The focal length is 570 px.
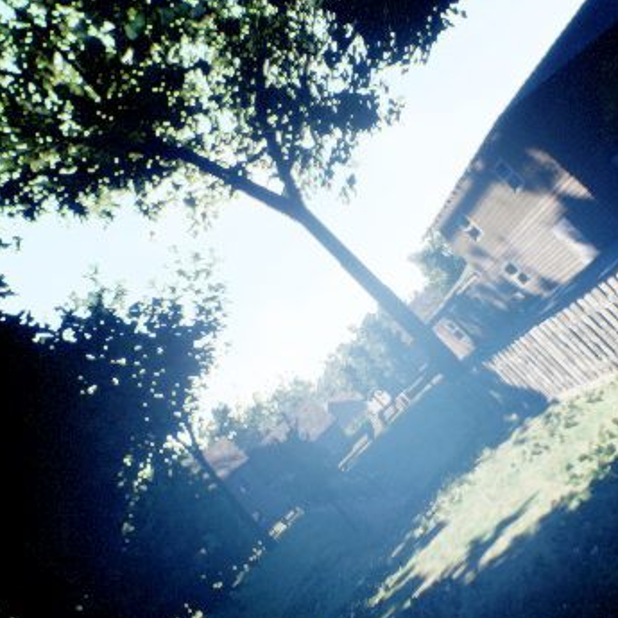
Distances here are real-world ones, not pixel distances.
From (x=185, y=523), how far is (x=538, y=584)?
2016 cm

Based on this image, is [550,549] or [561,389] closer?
[550,549]

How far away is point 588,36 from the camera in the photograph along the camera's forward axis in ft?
82.9

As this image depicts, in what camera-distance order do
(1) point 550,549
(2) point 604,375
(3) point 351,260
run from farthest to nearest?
(3) point 351,260
(2) point 604,375
(1) point 550,549

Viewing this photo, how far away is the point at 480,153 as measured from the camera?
25.5 metres

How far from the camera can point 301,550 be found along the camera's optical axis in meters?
26.8

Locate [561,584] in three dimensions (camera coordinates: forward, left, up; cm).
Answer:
(471, -221, -242)

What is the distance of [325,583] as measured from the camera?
1882cm

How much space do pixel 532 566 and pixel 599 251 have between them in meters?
21.7

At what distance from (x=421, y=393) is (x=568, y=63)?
2550cm

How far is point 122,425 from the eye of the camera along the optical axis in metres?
24.9

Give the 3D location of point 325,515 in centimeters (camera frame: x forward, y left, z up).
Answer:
(2950, -96, -1078)

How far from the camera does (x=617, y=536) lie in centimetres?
470

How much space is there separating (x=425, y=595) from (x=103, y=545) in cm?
2094

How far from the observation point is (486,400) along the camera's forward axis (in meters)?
12.4

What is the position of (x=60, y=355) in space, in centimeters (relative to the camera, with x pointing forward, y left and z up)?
(4192, 1707, -338)

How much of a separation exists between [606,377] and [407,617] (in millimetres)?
4638

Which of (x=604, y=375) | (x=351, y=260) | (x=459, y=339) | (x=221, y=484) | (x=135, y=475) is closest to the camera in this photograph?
(x=604, y=375)

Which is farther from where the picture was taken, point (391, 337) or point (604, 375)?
point (391, 337)

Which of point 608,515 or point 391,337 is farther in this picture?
point 391,337

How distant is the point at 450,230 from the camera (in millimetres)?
31622

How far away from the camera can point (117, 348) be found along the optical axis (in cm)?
3191

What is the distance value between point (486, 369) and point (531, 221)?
55.6ft
